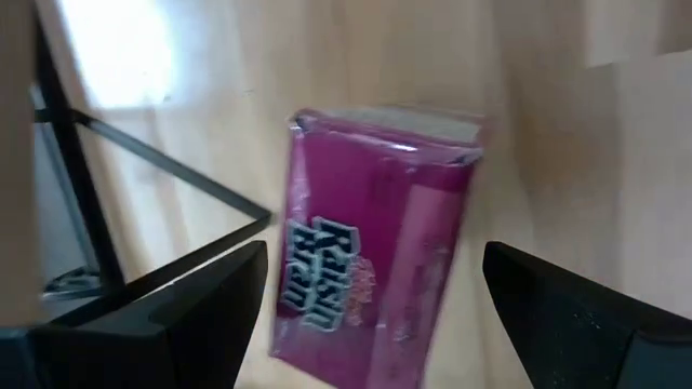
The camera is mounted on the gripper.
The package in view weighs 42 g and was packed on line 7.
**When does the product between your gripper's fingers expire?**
I can't tell its expiry date from this photo.

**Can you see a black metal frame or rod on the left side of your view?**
Yes, there are thin black bars on the left.

**Please report how much more distance separates the camera from the spot at (x=675, y=231) than from the spot at (x=550, y=268). (Unit: centimeters) Reply in plain English.**
From the viewpoint, the spot at (x=675, y=231) is farther than the spot at (x=550, y=268) by approximately 7.3 centimeters.

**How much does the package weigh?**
42 g

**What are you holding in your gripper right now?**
Nothing, the gripper is open.

